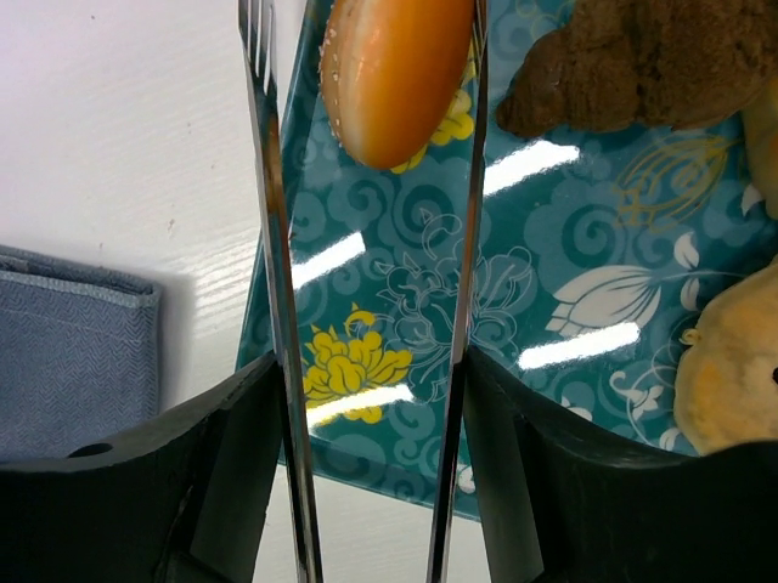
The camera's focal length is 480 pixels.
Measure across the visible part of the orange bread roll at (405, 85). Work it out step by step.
Physical size ≈ 4.9 cm
Edges: (320, 85), (458, 85)
Apparent size = 458 − 320 = 138 px
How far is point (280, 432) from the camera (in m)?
0.133
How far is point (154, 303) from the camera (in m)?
0.214
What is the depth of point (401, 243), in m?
0.210
